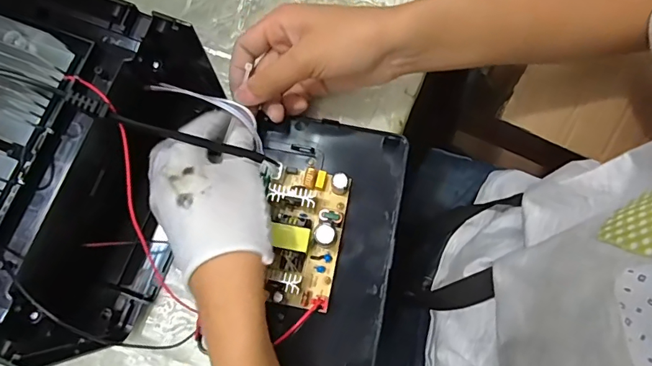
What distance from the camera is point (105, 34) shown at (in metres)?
0.289

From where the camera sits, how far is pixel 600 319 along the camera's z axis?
266 mm

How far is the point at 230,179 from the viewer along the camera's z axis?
28.5cm

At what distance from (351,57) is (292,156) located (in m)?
0.097

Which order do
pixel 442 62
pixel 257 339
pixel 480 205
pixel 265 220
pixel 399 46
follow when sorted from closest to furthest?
pixel 257 339 → pixel 265 220 → pixel 399 46 → pixel 442 62 → pixel 480 205

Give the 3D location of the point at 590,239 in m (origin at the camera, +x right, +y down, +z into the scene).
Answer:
(0.166, 0.035, 0.288)

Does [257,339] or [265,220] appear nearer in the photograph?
[257,339]

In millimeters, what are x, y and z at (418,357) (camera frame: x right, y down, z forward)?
(102, 191, 504)

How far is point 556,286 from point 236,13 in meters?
0.329

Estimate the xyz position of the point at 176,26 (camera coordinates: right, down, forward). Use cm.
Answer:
(-8.3, -8.7, 25.4)

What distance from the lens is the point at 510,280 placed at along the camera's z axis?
1.113 ft

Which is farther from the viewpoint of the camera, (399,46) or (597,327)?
(399,46)

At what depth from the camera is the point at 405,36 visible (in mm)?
308

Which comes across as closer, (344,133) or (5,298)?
(5,298)

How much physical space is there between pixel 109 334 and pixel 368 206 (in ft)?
0.676

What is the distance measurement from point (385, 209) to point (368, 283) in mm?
57

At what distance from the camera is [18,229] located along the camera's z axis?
265 millimetres

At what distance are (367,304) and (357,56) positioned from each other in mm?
179

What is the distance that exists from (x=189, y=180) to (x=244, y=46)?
119mm

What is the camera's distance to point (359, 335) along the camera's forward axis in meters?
0.338

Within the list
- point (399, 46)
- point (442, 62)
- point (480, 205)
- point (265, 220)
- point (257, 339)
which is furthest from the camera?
point (480, 205)

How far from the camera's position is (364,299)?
0.342 m

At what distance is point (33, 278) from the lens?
302 millimetres
